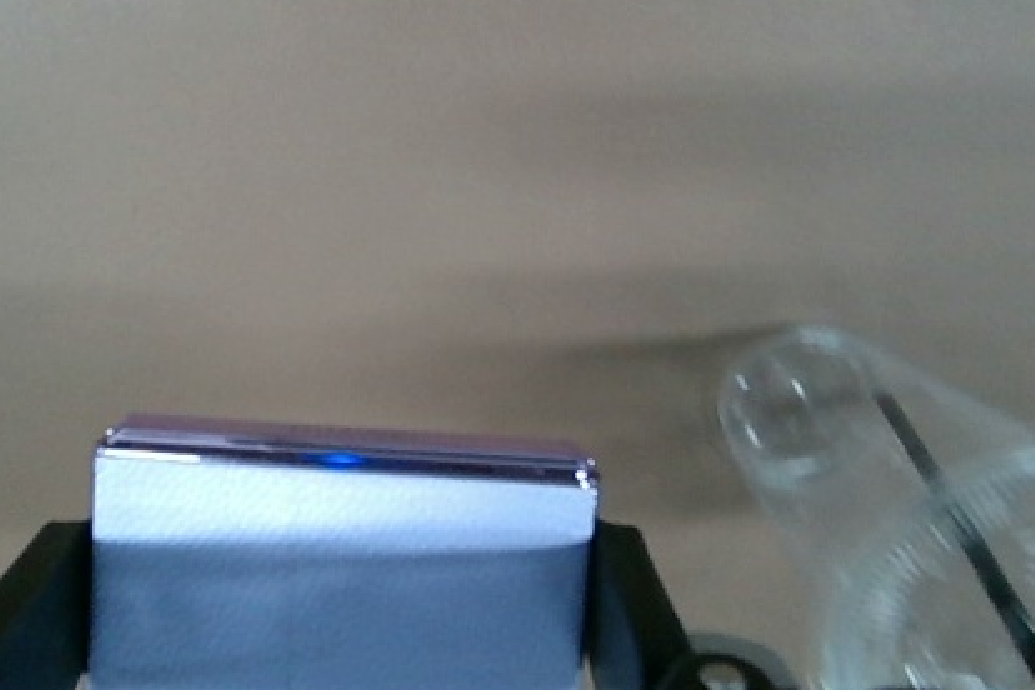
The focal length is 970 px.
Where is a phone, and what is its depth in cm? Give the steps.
Location: (338, 616)
Edge pixels: (92, 609), (582, 625)
Size in the image = √((582 − 92)² + (625 − 609)²) = 490 px
Actual size ≈ 7.1 cm
Depth = focal length × actual size ÷ size in the image = 970 × 7.1 ÷ 490 = 14.1 cm
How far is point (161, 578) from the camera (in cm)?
13.8
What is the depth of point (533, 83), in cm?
33.1
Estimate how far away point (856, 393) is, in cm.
35.4
